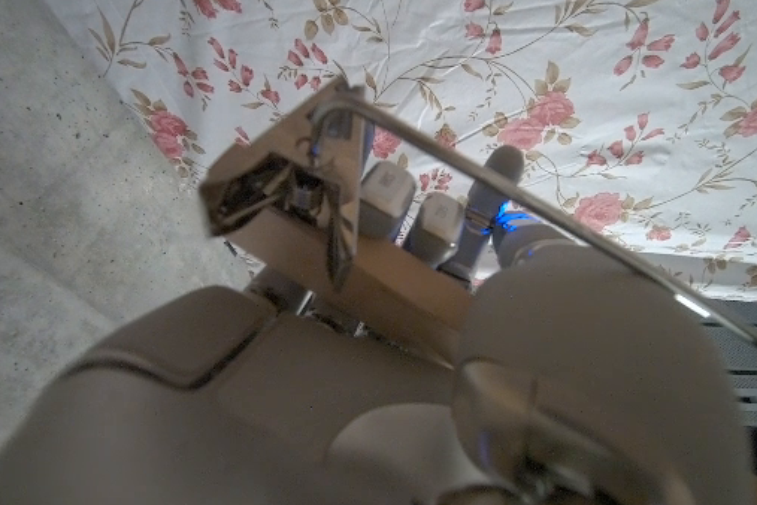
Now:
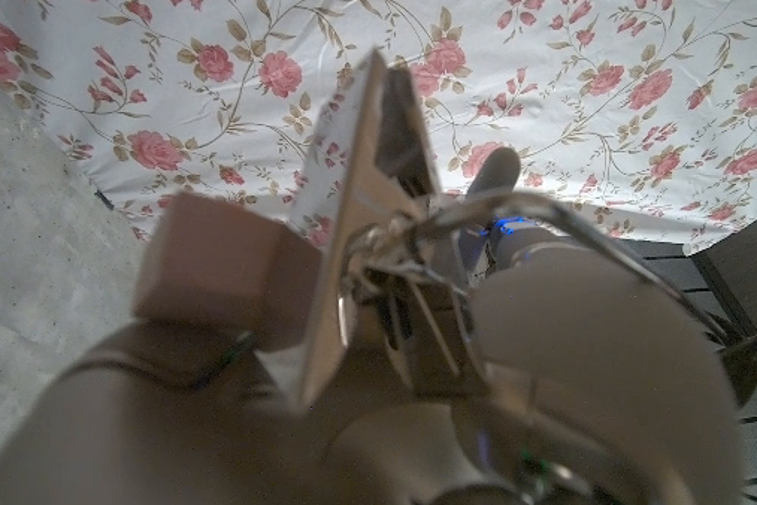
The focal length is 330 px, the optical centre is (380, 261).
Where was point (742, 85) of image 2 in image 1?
out of view
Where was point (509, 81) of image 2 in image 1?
[628, 128]
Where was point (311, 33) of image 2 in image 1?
[412, 100]
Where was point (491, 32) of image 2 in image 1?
[606, 79]
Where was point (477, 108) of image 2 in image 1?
[586, 158]
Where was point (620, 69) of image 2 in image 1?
out of view
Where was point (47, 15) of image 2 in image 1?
[206, 107]
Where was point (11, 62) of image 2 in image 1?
[179, 143]
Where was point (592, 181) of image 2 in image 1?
[742, 235]
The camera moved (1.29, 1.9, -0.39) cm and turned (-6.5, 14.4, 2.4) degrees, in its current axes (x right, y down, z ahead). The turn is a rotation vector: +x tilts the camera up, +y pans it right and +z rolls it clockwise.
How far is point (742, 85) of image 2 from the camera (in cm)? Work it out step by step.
In image 1: out of view, so can't triangulate
Depth ≈ 56.7 cm
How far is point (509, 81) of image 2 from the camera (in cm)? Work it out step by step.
In image 1: (628, 128)
Lens distortion: small, but non-square pixels can throw off triangulation
Depth ≈ 50.0 cm
